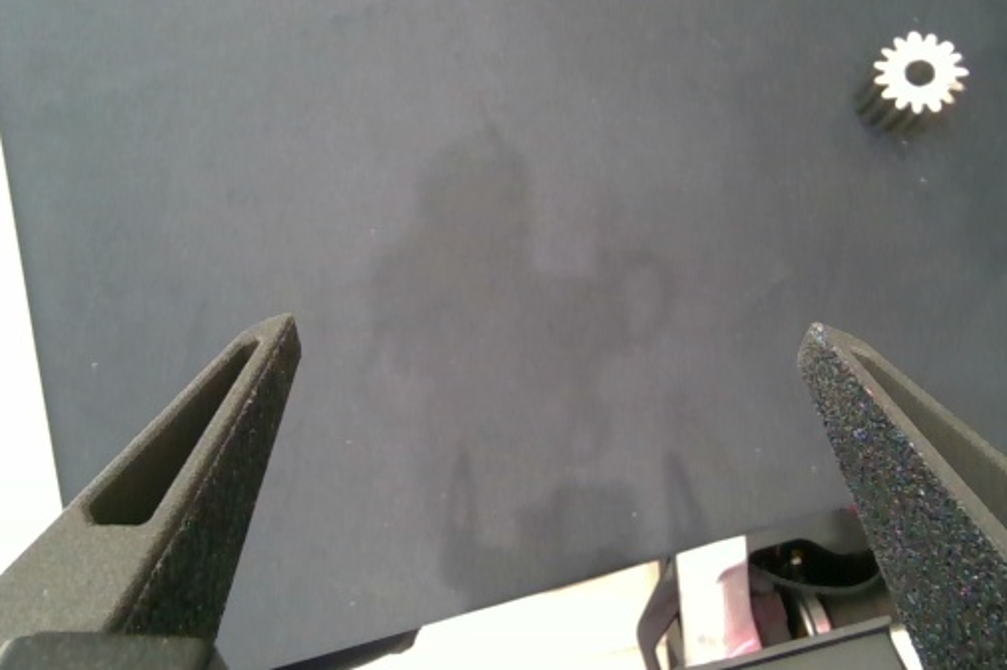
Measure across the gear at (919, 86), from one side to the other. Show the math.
Real span ~ 4.0 cm
Opposite edges: (873, 66), (951, 101)
Apparent span = sqrt((951 - 873)**2 + (101 - 66)**2) = 85 px
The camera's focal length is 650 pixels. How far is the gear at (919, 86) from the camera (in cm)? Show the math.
Depth = focal length * real span / apparent span = 650 * 4.0 / 85 = 30.6 cm
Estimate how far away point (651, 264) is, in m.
0.34
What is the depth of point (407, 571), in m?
0.34
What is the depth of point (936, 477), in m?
0.09
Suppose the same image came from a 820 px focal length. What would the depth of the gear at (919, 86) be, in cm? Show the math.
Depth = focal length * real span / apparent span = 820 * 4.0 / 85 = 38.6 cm
